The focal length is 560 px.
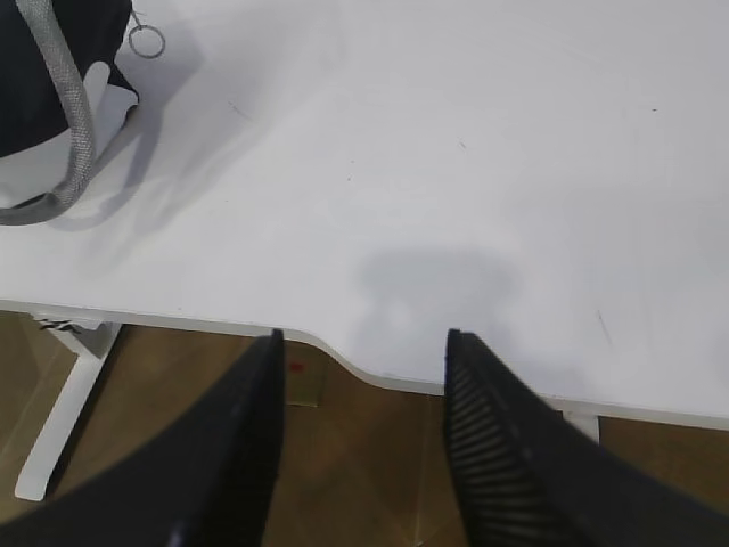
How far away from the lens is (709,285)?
349 mm

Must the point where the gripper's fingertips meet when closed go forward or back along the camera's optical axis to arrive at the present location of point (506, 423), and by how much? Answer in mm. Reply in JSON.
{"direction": "back", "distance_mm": 38}

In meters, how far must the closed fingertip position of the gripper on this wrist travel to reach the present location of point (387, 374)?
0.220

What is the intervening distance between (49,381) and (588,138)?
1250 mm

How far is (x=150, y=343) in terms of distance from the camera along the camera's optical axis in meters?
1.286

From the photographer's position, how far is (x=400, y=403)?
1.137m

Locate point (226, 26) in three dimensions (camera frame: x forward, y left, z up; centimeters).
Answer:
(57.5, 14.4, 23.1)

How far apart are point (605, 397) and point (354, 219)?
7.88 inches

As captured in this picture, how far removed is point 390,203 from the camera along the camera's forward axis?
41.5 centimetres

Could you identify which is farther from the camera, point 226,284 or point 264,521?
point 226,284

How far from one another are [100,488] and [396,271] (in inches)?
12.43

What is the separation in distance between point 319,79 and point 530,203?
231 millimetres

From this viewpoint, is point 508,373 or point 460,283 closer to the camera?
point 508,373

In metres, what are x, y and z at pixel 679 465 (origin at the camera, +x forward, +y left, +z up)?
(0.989, -0.548, -0.374)

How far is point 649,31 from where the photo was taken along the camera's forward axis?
51.1 centimetres

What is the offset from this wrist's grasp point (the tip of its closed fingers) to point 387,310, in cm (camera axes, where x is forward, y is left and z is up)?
(23.9, -1.5, -1.2)

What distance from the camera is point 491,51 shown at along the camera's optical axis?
51.4cm

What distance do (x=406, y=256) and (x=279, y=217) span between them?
0.335 feet

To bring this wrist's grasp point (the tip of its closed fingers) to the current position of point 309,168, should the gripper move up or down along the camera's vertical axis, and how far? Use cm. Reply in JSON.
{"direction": "up", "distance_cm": 9.3}

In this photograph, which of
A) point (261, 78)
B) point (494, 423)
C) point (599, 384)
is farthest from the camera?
point (261, 78)

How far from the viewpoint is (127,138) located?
1.594ft

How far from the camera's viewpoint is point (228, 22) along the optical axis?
0.581 meters

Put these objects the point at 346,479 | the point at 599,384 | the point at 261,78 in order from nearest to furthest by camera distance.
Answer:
the point at 599,384
the point at 261,78
the point at 346,479

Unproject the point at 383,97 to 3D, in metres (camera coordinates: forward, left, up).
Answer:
(0.490, -0.014, 0.136)

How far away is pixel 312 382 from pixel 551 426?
1133mm

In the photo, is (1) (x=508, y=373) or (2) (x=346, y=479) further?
(2) (x=346, y=479)

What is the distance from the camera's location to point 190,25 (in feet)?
1.909
